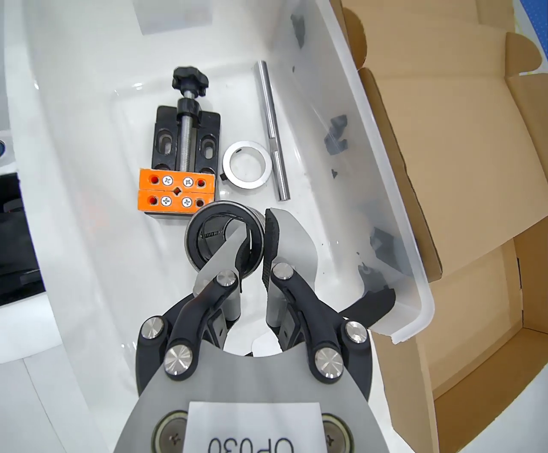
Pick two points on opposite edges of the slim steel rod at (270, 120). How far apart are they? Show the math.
Real span ≈ 15.7 cm
Edges: (260, 60), (284, 200)
Span in pixels = √((284 − 260)² + (200 − 60)²) = 142 px
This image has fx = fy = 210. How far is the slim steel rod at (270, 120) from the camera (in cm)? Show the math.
Distance from the camera = focal length × real span / span in pixels = 210 × 15.7 / 142 = 23.2 cm
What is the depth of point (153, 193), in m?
0.17
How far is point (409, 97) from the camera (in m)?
0.22
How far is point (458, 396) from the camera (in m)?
0.26
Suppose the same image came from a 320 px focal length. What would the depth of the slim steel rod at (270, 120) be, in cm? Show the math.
Distance from the camera = focal length × real span / span in pixels = 320 × 15.7 / 142 = 35.4 cm
